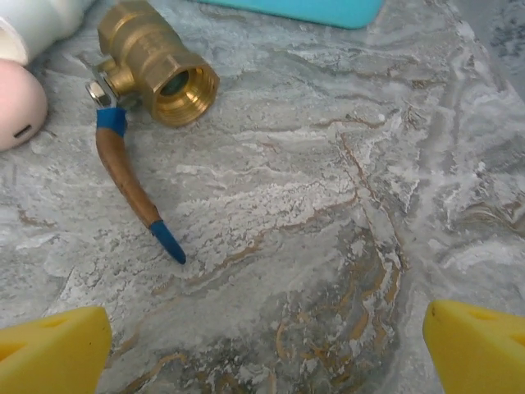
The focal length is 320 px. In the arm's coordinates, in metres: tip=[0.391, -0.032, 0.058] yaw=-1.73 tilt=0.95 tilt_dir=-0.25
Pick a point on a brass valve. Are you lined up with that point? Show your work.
Brass valve: pixel (160, 69)
Where the gripper would land if lowered vertically: (254, 334)
Error right in the image: about -0.046 m
Error up in the image: about 0.106 m
Image right, in the arm's axes = (cos(yaw), sin(yaw)) = (cos(-1.73), sin(-1.73)) = (-0.159, -0.987)
Image up, in the arm's axes = (-sin(yaw), cos(yaw)) = (0.987, -0.159)
Move = error right * image right + error up * image up = -0.046 * (-0.159, -0.987) + 0.106 * (0.987, -0.159) = (0.112, 0.029) m
Goal = tip + move = (0.391, -0.032) + (0.112, 0.029) = (0.503, -0.003) m
Distance to move = sqrt(0.112^2 + 0.029^2) = 0.116 m
Lined up (within 0.02 m)? 0.116 >= 0.02, so no
